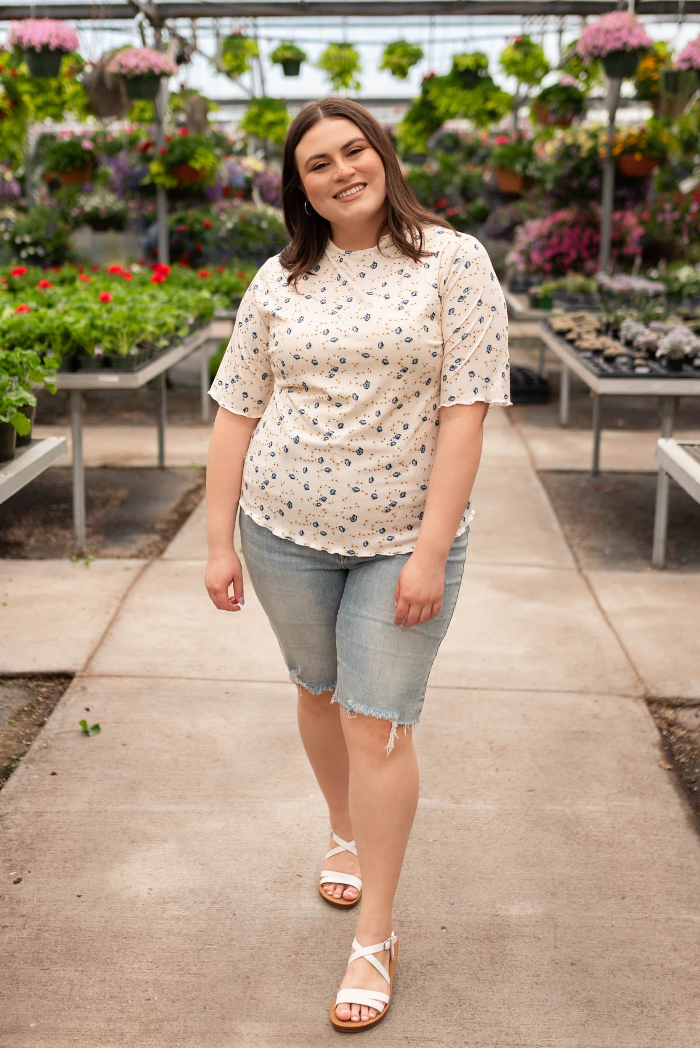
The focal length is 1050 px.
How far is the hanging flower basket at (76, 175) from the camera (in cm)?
956.2
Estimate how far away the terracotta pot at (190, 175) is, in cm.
839.1
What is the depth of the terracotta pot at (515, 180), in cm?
955.5
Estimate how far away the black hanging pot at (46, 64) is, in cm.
706.2
